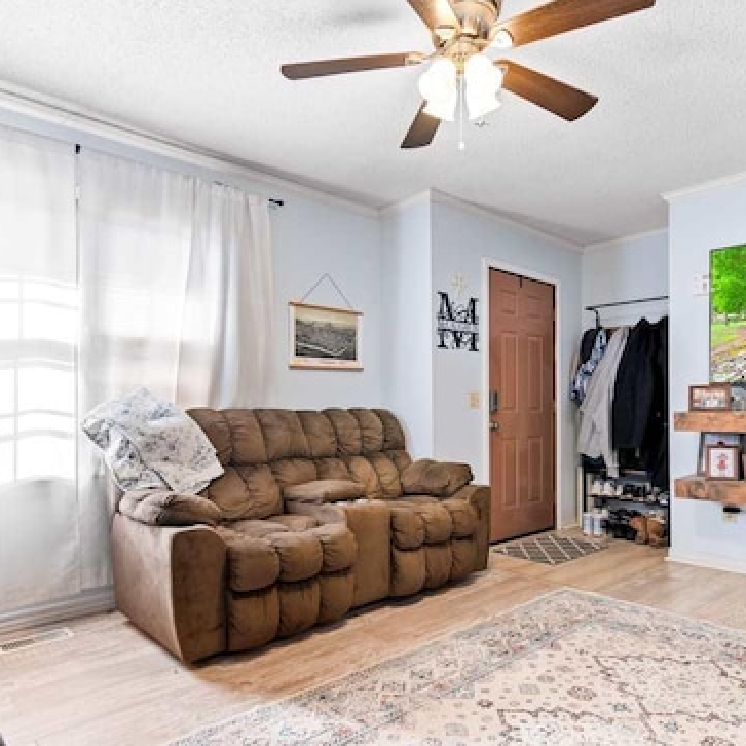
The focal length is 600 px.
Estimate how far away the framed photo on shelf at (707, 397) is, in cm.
364.3
